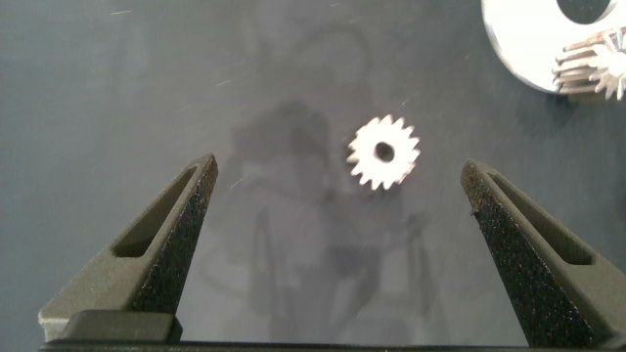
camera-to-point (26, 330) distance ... 20.9 centimeters
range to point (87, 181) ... 19.8 centimeters
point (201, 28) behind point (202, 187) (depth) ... 8.0 centimeters
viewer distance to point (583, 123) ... 23.2 centimeters
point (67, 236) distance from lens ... 20.2 centimeters
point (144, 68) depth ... 19.1 centimeters
